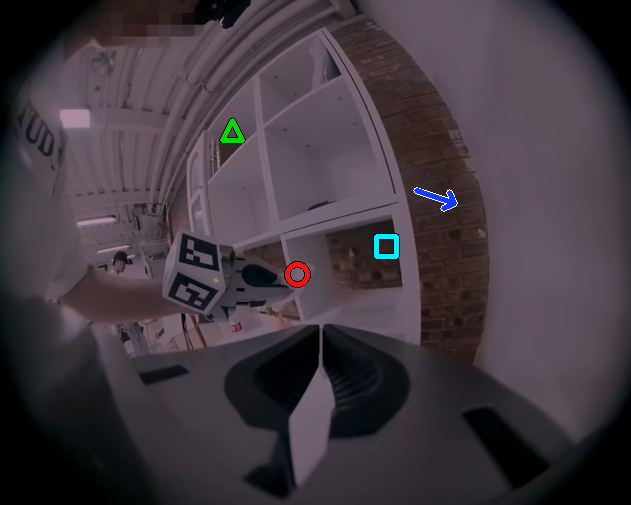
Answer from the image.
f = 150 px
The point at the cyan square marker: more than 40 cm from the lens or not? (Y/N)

Y

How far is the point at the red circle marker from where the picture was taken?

about 27.0 cm

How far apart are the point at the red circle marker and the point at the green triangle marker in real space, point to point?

about 86.3 cm

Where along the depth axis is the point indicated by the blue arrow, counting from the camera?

about 40.3 cm

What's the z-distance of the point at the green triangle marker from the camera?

about 59.2 cm

